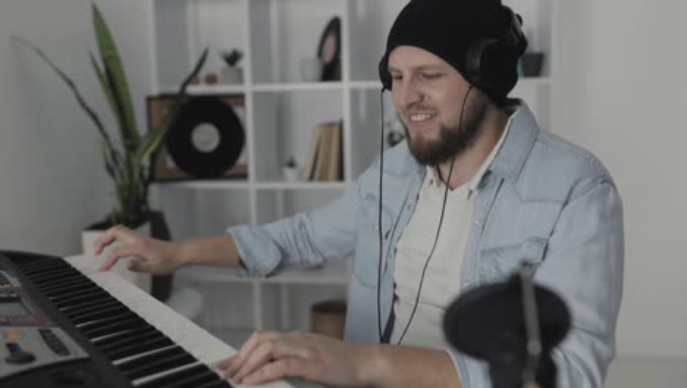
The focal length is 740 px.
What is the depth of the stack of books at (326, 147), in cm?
293.4
